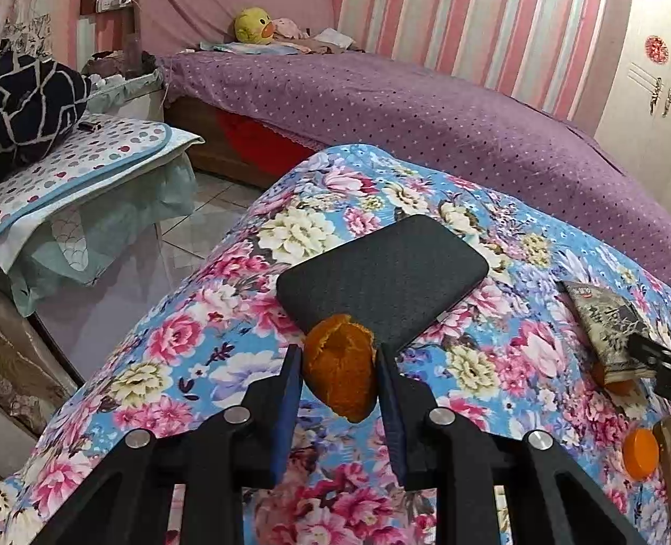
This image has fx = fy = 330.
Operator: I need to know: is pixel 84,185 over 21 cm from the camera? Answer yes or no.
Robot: Yes
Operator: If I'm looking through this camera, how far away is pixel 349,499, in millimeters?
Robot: Somewhere near 119 mm.
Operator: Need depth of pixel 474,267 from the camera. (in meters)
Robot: Estimated at 0.235 m.
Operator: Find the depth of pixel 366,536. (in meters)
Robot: The depth is 0.107 m.
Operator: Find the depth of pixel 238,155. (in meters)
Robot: The camera is 1.075 m from pixel 238,155.
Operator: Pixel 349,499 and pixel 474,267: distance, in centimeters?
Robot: Around 18.4 cm.
